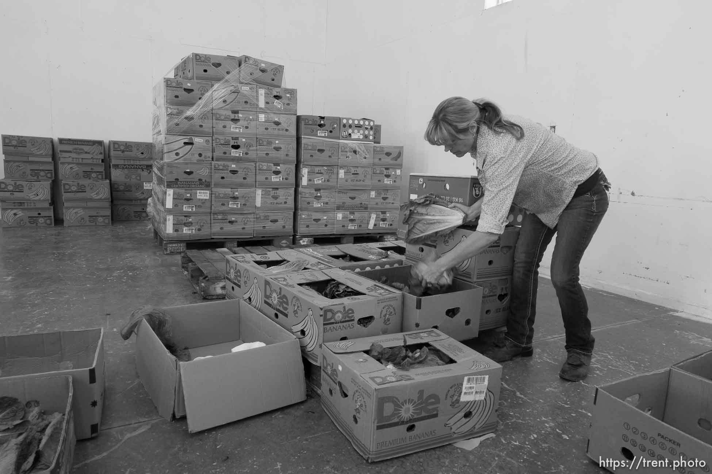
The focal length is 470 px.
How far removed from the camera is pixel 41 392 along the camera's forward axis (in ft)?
5.47

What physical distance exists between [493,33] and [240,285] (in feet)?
13.5

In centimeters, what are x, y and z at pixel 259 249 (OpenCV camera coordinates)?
(-97, 13, 477)

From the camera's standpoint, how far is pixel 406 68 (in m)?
6.76

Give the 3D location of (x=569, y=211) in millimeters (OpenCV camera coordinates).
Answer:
(1054, -126, 2344)

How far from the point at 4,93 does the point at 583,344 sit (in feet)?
27.2

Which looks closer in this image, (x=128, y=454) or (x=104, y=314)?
(x=128, y=454)

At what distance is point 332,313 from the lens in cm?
210

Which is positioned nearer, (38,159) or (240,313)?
(240,313)

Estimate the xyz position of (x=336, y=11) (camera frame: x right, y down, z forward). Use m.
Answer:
(-0.35, -4.14, 8.70)

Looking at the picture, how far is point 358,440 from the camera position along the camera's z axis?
1.74 m

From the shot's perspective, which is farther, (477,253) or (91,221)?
(91,221)

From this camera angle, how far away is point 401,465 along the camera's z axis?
1.70 meters

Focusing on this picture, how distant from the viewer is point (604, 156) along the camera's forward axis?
4.24 m

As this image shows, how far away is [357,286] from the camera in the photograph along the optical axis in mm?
2441

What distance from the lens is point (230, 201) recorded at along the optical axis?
17.5 feet

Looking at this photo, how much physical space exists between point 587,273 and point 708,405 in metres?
2.86

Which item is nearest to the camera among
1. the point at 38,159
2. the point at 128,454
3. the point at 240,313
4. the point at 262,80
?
the point at 128,454

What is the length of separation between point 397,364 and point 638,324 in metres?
2.37

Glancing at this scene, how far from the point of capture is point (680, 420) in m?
1.85

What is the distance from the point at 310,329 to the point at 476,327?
1010mm

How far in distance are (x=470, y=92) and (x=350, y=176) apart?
174 centimetres

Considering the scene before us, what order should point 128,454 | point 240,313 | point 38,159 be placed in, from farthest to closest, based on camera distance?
point 38,159 > point 240,313 > point 128,454
